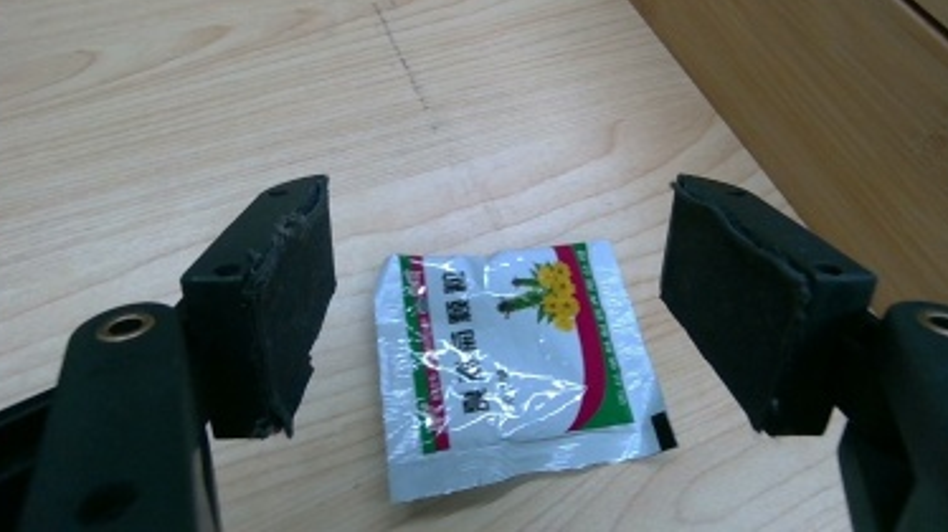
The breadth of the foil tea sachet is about 80 mm.
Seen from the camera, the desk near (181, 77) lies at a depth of 208 mm.
